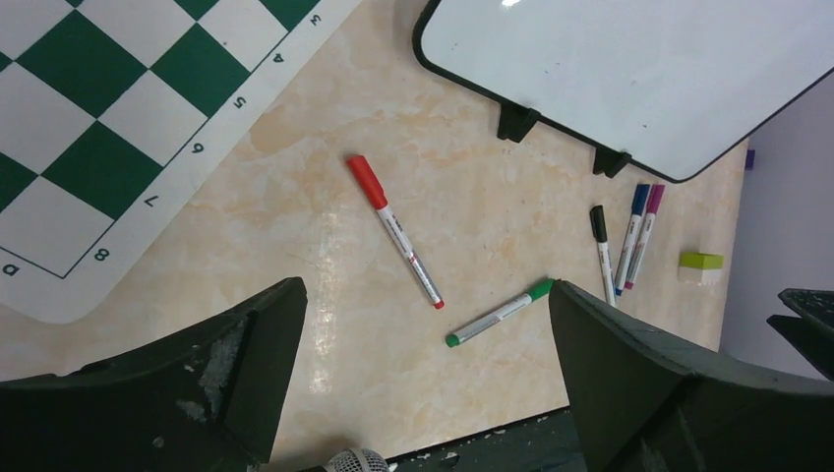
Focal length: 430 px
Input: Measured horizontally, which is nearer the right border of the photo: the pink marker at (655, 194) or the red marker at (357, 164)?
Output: the pink marker
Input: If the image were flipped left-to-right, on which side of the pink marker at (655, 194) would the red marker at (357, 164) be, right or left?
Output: right
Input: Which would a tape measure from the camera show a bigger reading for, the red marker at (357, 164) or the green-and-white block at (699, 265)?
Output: the green-and-white block
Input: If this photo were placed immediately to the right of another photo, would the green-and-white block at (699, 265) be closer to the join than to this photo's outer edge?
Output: no
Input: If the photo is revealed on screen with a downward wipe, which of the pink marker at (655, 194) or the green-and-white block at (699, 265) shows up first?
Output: the pink marker
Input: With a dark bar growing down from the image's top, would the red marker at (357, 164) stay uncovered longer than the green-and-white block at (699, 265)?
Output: no
